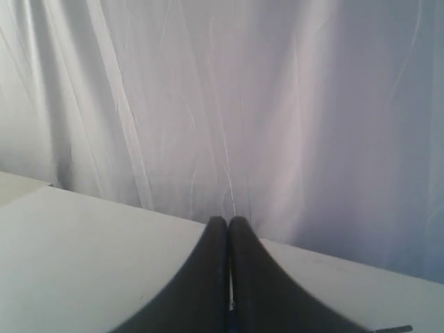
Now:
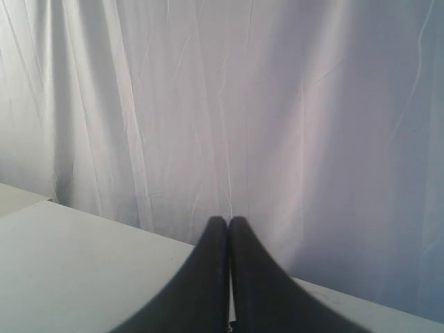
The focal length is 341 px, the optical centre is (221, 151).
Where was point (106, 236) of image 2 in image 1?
[107, 218]
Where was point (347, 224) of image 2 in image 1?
[349, 190]
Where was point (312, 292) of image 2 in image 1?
[315, 260]
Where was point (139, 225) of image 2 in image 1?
[140, 205]
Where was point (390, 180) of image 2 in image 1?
[391, 141]
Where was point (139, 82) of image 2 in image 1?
[125, 58]
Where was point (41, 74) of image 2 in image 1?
[27, 58]
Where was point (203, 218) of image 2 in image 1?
[203, 192]
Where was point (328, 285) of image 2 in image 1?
[332, 252]
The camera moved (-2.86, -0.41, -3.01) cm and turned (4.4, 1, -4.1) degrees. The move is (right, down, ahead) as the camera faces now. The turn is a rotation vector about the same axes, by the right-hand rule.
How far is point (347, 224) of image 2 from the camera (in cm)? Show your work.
Same point in image 1: (349, 190)
Lens distortion: small
With the camera's turn undone = (349, 190) rotated by (-4.4, -1, 4.1) degrees = (340, 225)
Shift in x = 340 - 347 = -7 px, too small to triangulate
Depth by eye ≈ 78.9 cm
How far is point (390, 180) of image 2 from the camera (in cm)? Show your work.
Same point in image 1: (391, 141)
Lens distortion: small
With the camera's turn undone = (391, 141) rotated by (-4.4, -1, 4.1) degrees = (383, 179)
Shift in x = 383 - 390 = -7 px, too small to triangulate
Depth by eye ≈ 72.2 cm
